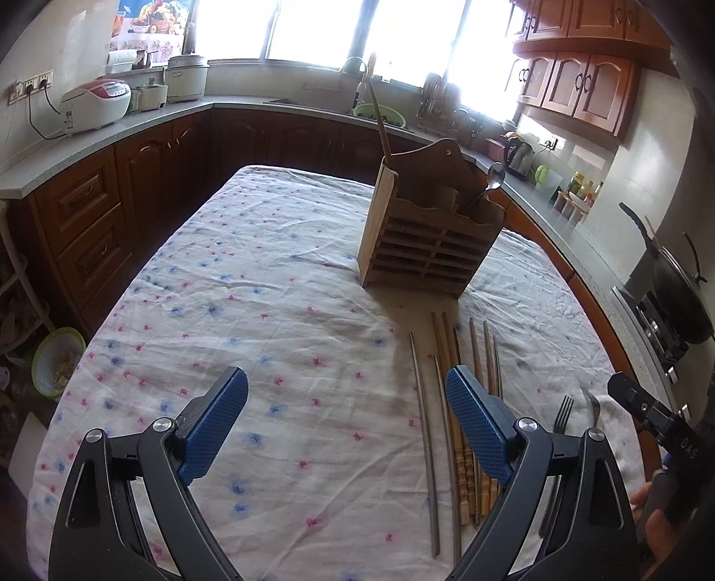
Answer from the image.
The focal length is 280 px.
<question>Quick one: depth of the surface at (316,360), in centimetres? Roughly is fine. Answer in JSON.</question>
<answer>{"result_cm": 24}</answer>
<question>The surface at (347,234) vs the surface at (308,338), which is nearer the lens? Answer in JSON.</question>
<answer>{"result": "surface at (308,338)"}</answer>
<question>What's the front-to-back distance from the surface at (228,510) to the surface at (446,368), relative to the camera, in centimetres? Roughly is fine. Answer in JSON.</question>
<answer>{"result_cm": 13}</answer>
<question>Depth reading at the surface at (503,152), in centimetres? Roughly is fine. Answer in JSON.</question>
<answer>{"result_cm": 123}</answer>
